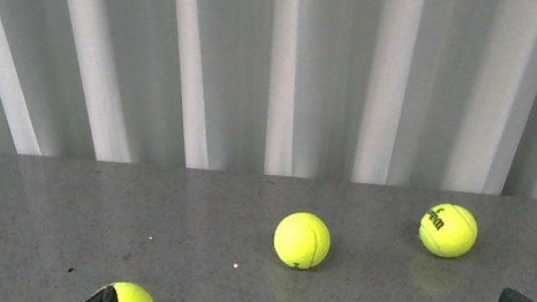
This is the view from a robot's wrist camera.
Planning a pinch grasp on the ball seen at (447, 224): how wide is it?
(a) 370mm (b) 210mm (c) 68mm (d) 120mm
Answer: (c) 68mm
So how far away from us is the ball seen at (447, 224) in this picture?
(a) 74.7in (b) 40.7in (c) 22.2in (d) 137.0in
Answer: (c) 22.2in
